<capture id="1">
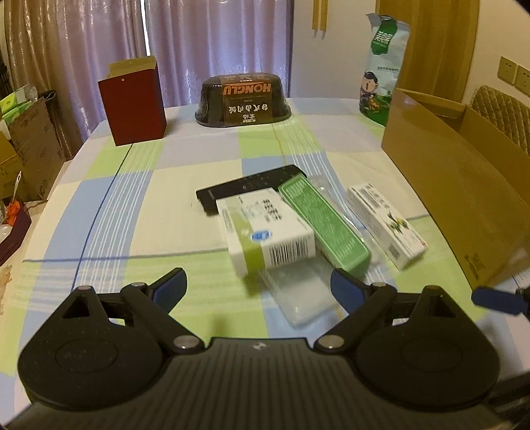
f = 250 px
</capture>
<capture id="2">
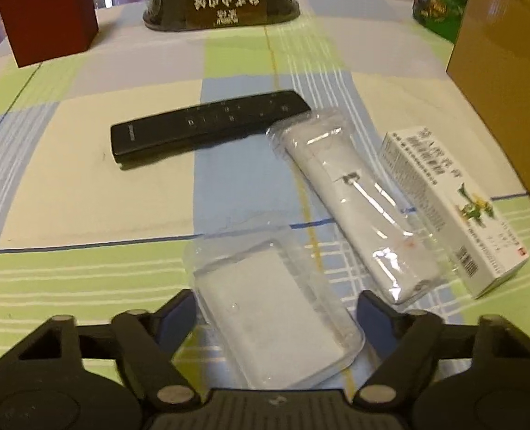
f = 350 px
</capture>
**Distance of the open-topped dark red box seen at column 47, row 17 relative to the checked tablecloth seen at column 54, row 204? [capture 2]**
Around 10.4 inches

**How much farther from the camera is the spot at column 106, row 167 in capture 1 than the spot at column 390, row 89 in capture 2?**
3.0 inches

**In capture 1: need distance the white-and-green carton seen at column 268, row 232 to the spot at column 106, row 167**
Around 13.8 inches

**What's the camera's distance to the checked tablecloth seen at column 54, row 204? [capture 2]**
Around 8.3 inches

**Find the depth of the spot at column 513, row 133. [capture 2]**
Around 9.6 inches

